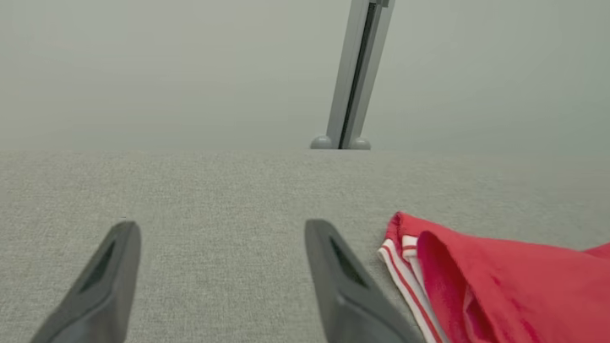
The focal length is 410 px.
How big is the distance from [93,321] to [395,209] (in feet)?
1.005

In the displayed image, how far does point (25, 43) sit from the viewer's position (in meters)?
0.621

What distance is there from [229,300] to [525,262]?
16.9 centimetres

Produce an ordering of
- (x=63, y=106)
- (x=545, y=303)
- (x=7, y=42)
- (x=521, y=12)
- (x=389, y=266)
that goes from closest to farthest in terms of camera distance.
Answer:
(x=545, y=303)
(x=389, y=266)
(x=7, y=42)
(x=63, y=106)
(x=521, y=12)

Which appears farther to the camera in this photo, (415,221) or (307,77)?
(307,77)

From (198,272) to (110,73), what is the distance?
550 millimetres

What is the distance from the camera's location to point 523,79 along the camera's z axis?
0.837m

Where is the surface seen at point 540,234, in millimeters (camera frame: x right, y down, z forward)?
(183, 50, 351)

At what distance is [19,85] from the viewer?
0.649 metres

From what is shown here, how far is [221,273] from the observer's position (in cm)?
25.5

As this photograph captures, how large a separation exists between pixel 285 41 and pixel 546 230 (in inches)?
19.69

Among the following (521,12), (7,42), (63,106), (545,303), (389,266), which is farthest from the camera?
(521,12)

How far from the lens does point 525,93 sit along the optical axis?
850mm

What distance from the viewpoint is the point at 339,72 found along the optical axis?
76.3 centimetres

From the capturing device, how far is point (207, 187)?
34.9 centimetres

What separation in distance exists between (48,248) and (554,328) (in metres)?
0.294

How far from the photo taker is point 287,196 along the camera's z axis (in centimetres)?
35.4

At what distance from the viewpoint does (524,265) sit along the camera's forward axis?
246mm

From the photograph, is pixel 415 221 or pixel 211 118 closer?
pixel 415 221

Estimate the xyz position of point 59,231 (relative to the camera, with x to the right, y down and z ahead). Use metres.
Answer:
(-0.175, 0.042, 0.270)

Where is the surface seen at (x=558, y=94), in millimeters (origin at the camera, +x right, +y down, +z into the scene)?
(473, -144, 866)

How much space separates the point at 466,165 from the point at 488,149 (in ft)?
1.552

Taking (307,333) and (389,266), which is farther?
(389,266)
